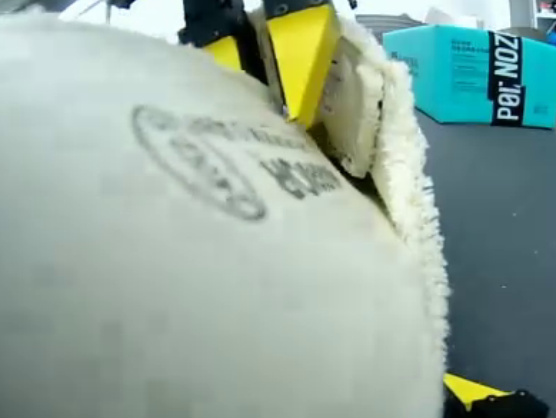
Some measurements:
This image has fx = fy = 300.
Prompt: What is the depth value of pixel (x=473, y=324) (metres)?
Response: 0.107 metres

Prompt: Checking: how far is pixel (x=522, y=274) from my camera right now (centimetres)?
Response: 12.1 centimetres

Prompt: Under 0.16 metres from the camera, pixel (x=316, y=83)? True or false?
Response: true

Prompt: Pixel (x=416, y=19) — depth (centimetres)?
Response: 259.6 centimetres

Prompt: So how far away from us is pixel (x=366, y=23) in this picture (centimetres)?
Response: 250.1 centimetres

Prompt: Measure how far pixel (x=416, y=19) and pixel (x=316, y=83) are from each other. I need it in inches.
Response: 140.8 inches

